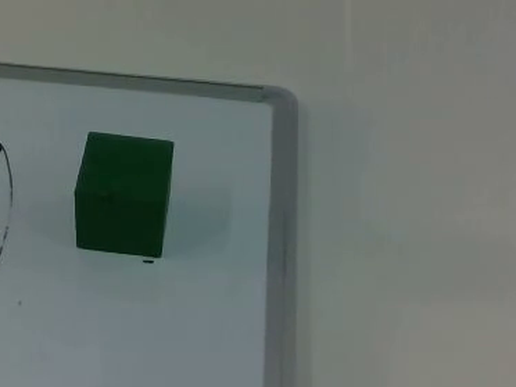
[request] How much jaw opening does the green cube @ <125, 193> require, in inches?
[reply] Roughly 2.0 inches.
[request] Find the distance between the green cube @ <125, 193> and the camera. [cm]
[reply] Depth: 44.7 centimetres.
